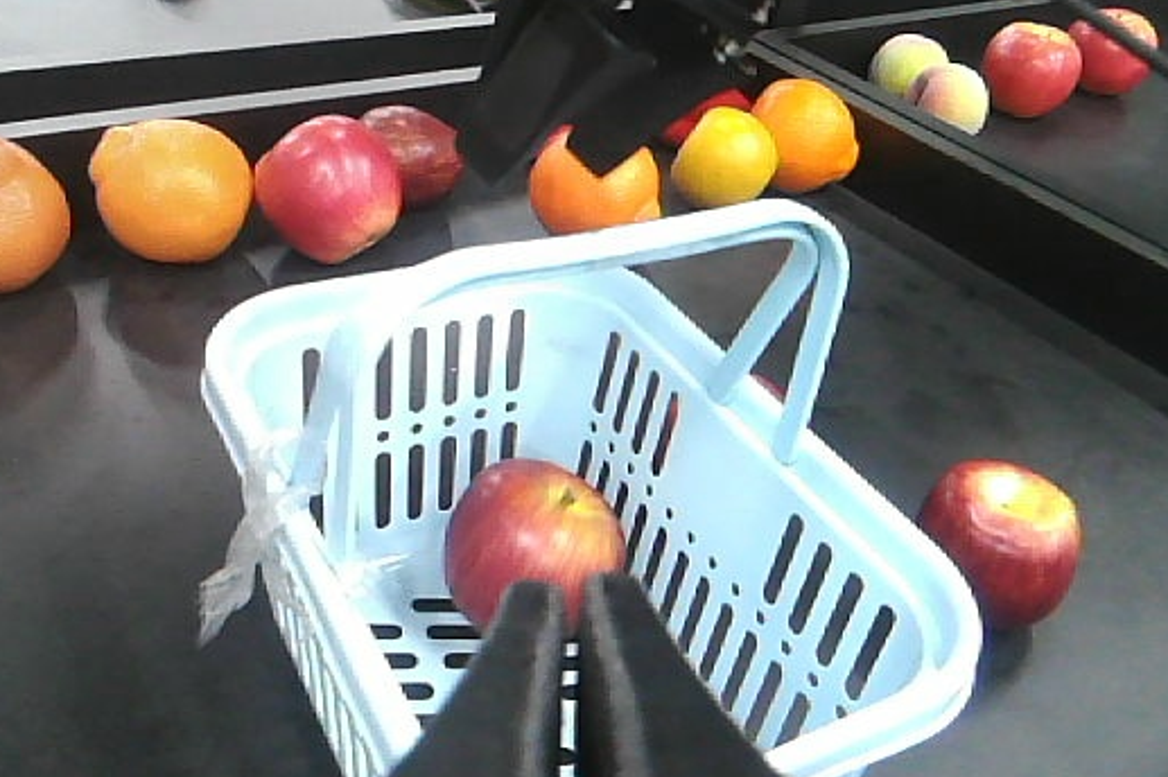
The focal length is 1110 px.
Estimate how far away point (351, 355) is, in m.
0.30
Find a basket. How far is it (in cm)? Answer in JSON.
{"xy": [701, 489], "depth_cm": 46.0}
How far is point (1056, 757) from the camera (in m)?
0.49
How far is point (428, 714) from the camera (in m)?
0.47
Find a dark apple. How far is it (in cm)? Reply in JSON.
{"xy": [1008, 525], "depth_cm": 52.0}
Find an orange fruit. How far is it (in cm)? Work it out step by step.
Position in the image: (170, 175)
Endpoints: (170, 120), (170, 263)
Size in the image = 263 - 120 = 143 px
Physical size ≈ 8.9 cm
Depth = focal length · physical size / size in the image = 1110 · 8.9 / 143 = 69.1 cm
